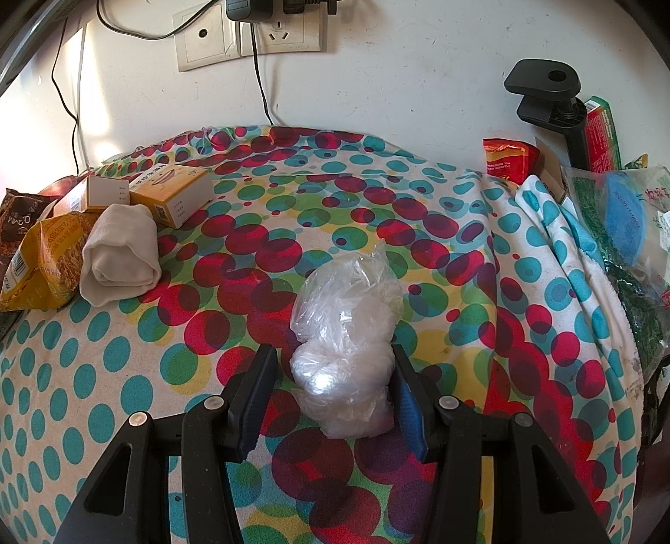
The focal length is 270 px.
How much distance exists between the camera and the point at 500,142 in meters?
0.23

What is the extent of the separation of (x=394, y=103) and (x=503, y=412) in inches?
11.18

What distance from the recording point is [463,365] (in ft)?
0.35

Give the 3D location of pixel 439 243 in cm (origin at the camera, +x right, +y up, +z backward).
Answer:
(7.5, 2.1, -18.1)

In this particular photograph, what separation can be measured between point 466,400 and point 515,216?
18.1cm

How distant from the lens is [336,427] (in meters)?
0.09

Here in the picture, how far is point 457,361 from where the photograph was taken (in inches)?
4.46

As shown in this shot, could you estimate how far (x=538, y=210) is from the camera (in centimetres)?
19.8

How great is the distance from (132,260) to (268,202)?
116 mm

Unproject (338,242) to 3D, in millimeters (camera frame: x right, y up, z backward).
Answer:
(3, 20, -178)

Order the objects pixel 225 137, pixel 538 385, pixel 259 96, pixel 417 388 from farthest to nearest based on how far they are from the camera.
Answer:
1. pixel 225 137
2. pixel 259 96
3. pixel 538 385
4. pixel 417 388

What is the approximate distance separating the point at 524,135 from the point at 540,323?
0.23 meters

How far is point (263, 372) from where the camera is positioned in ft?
0.31

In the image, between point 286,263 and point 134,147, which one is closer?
point 286,263

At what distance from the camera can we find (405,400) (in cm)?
8.3

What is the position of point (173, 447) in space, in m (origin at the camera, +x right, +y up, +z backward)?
(-0.050, -0.054, -0.058)

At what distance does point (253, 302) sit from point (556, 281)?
8.06 inches

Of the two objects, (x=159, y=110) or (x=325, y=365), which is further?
(x=159, y=110)

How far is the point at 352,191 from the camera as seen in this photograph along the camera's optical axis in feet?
0.72

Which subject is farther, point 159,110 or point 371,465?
point 159,110

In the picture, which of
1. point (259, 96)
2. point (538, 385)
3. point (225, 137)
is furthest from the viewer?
point (225, 137)

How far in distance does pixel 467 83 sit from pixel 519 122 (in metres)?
0.08

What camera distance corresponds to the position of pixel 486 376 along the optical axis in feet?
0.32
